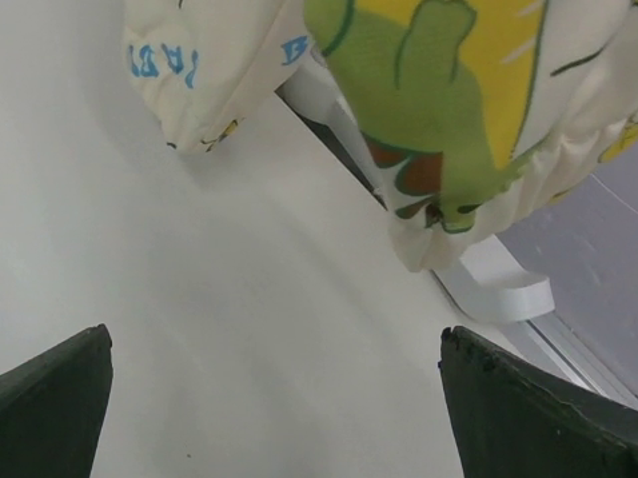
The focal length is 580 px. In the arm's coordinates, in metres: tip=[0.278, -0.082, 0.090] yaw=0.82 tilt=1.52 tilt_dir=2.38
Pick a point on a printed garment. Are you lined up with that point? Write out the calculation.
Printed garment: at (509, 55)
Where the gripper would land if lowered straight down: (273, 336)
Offset right in the image ~ 0.015 m
Offset up in the image ~ -0.005 m, ignoring height (the point only appears above the landing spot because of the viewpoint)
Image right, in the arm's axes = (cos(yaw), sin(yaw)) = (cos(0.82), sin(0.82)) = (0.682, 0.731)
Image up, in the arm's axes = (-sin(yaw), cos(yaw)) = (-0.731, 0.682)
Move = offset right * image right + offset up * image up = 0.015 * (0.682, 0.731) + (-0.005) * (-0.731, 0.682) = (0.014, 0.008) m
Target = tip + move = (0.278, -0.082) + (0.014, 0.008) = (0.292, -0.074) m
Length of the move = sqrt(0.014**2 + 0.008**2) = 0.016 m
Lined up (within 0.02 m)? 0.016 < 0.02, so yes
